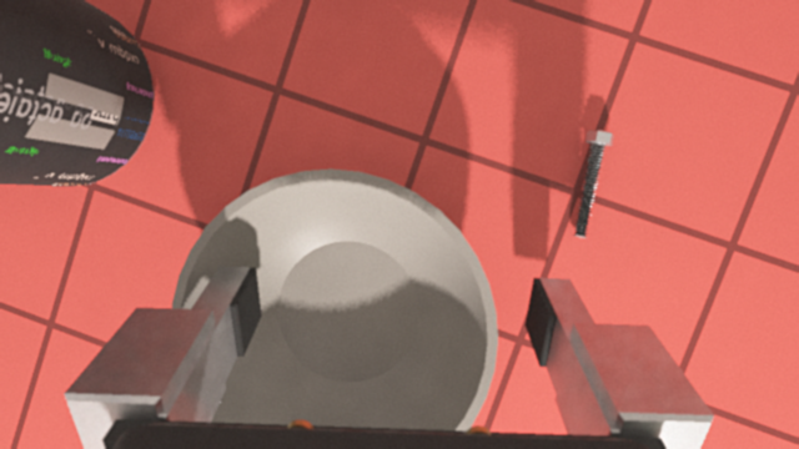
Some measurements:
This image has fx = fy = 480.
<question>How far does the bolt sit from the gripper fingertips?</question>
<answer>7.8 cm</answer>
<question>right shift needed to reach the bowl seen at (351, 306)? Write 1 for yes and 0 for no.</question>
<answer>0</answer>
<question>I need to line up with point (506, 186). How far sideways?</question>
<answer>right by 3.9 cm</answer>
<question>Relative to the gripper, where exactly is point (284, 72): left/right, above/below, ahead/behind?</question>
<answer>left by 4.0 cm; up by 6.2 cm; forward by 5.0 cm</answer>
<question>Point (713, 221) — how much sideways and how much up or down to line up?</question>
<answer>right by 10.9 cm; up by 1.7 cm</answer>
